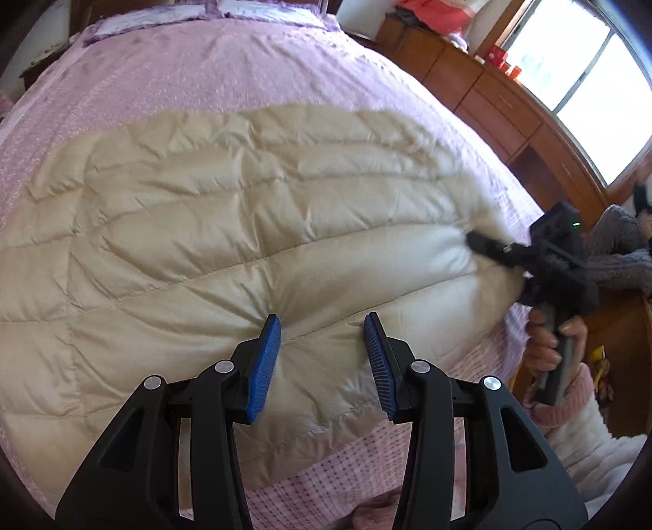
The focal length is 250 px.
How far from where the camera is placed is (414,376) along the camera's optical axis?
7.4 centimetres

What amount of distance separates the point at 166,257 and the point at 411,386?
0.145 m

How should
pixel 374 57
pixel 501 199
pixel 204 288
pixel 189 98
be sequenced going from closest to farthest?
1. pixel 204 288
2. pixel 189 98
3. pixel 501 199
4. pixel 374 57

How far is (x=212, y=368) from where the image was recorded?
0.076 metres

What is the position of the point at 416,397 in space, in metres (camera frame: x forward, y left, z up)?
(0.067, -0.030, -0.044)

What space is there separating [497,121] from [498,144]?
160 millimetres

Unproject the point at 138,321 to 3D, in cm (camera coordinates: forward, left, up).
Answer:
(11.3, 10.8, -3.6)

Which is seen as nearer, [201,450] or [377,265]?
[201,450]

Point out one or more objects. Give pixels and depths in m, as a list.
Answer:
- pink bedspread [229, 70]: 0.352 m

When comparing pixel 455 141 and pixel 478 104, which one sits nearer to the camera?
pixel 455 141

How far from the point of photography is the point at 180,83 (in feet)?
0.953

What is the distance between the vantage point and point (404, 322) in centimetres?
14.9

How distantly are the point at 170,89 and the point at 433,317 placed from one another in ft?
1.549

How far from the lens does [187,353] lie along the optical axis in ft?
0.374

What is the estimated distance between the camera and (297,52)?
1.715 ft

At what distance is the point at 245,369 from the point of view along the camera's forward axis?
82mm

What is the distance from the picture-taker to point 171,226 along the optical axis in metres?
0.140

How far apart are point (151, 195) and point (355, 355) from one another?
18.0cm
